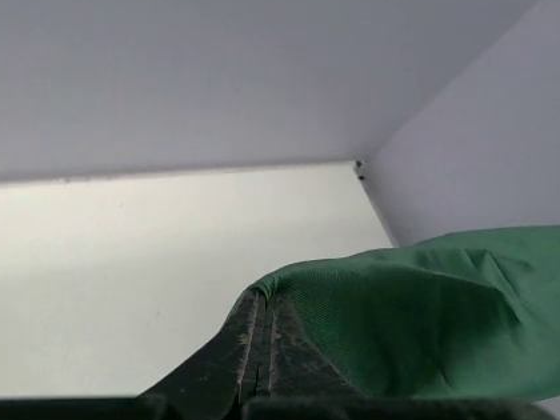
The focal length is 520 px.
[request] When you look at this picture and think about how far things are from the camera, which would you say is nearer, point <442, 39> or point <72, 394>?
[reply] point <72, 394>
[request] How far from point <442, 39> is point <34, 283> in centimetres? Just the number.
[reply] 60.7
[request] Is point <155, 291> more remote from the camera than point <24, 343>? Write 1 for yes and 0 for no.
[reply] 1
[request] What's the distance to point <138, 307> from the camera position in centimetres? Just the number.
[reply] 60.1
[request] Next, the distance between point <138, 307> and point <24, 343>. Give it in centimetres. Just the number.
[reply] 12.6
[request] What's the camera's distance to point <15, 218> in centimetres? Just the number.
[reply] 58.0
